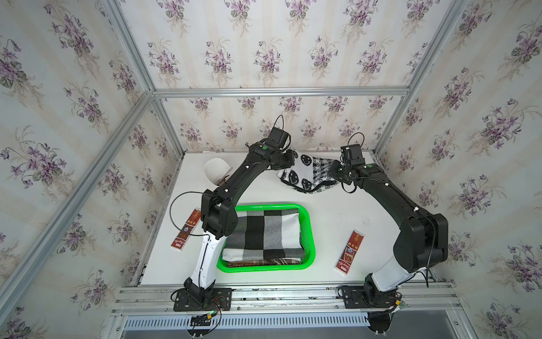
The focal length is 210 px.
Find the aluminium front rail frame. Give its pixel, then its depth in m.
(434, 306), 0.744 m
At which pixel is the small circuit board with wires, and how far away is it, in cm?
(204, 320), 72.7 cm
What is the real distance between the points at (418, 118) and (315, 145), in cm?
51.3
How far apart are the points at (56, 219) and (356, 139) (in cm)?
131.4
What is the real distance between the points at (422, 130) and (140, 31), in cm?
123.8
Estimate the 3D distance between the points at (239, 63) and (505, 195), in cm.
103.3
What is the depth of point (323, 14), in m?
0.778
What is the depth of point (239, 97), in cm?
102.2
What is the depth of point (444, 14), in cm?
76.5
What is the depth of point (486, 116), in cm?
65.9
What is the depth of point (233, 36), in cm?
81.8
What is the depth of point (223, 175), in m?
0.988
